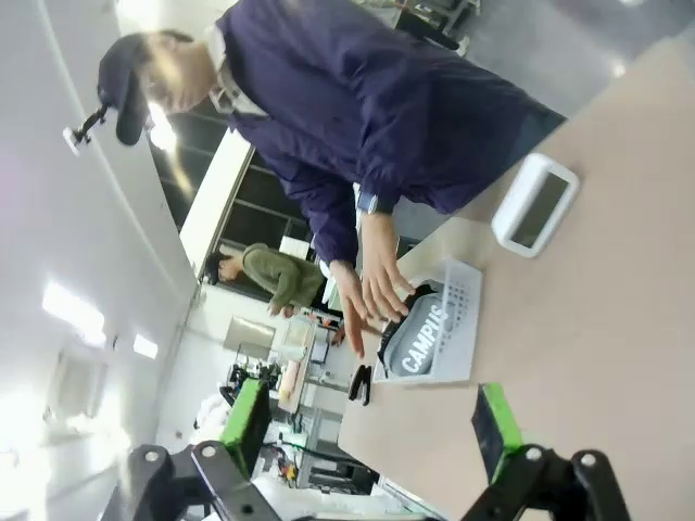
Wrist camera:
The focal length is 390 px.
Of the spot at <280, 207> and the spot at <349, 482>, the shallower in depth is the spot at <349, 482>.
In the depth comparison of the spot at <456, 329> and the spot at <201, 367>, the closer one is the spot at <456, 329>.
The spot at <214, 156> lies at roughly 4.9 meters from the camera.
Taking depth into account, the spot at <349, 482> and the spot at <201, 367> are 3.0 meters apart.
The depth at the spot at <556, 147> is 0.5 meters.
The z-distance from the camera to the spot at <618, 370> is 0.3 meters.
